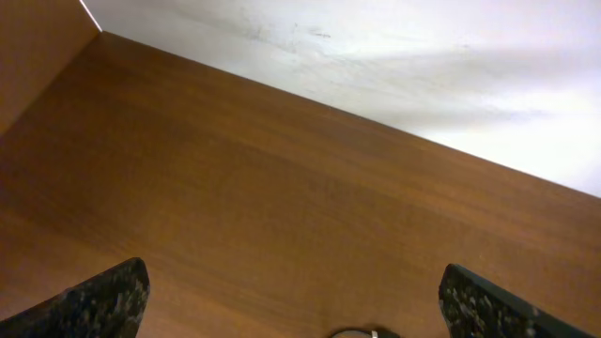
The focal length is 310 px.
lens-to-point (x=53, y=84) distance: 63.9 cm
further back: point (x=370, y=61) or point (x=346, y=133): point (x=346, y=133)
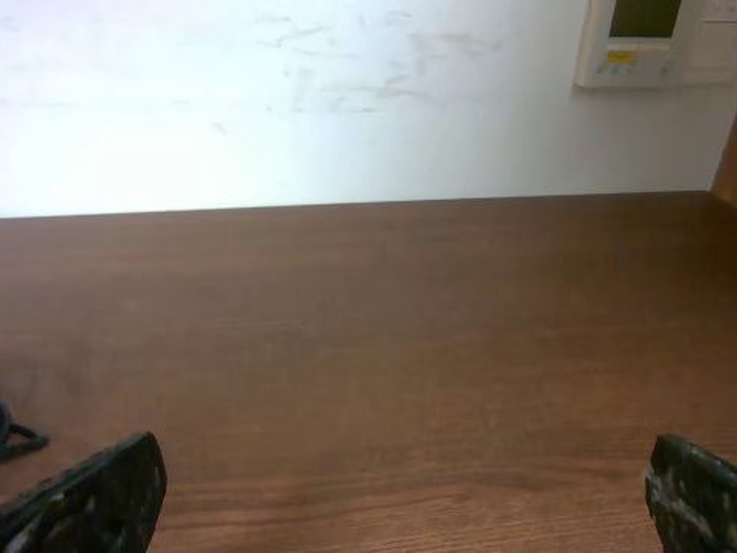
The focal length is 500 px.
lens-to-point (x=462, y=149) distance: 62.1 cm
further back: point (x=142, y=412) or point (x=541, y=177): point (x=541, y=177)
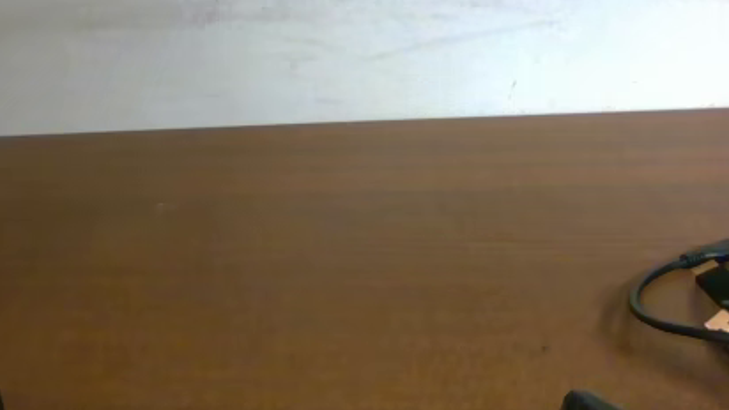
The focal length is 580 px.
lens-to-point (x=167, y=41) distance: 58.9 cm
further back: point (x=367, y=311) or point (x=25, y=151): point (x=25, y=151)
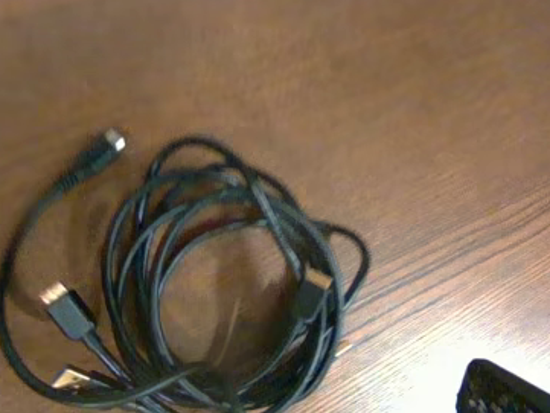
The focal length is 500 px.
lens-to-point (x=529, y=182) distance: 39.6 cm
further back: point (x=358, y=154) or point (x=183, y=380): point (x=358, y=154)
